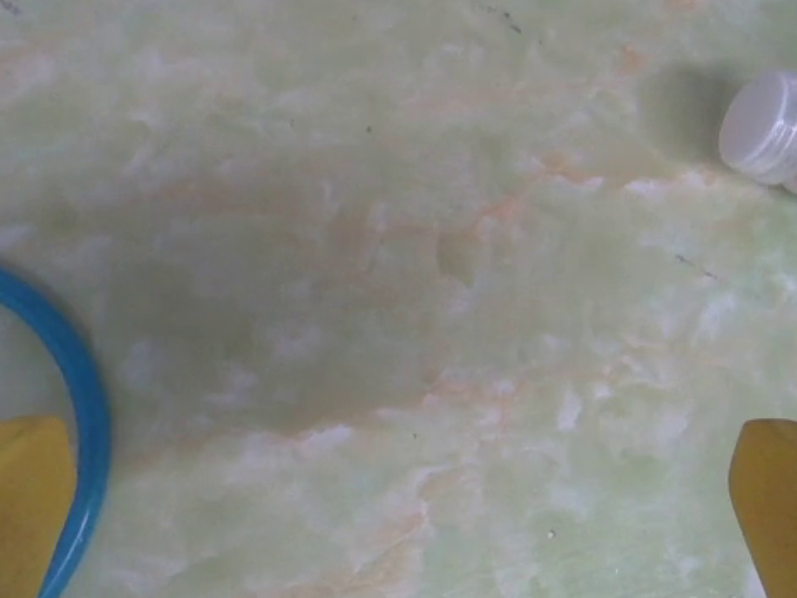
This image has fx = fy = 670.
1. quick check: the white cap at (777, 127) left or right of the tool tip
Right!
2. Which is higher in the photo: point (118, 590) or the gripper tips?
In the photo, the gripper tips appear higher than point (118, 590).
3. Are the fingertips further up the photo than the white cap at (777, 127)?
No.
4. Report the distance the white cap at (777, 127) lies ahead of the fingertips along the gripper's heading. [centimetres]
Estimated 14.8 centimetres.
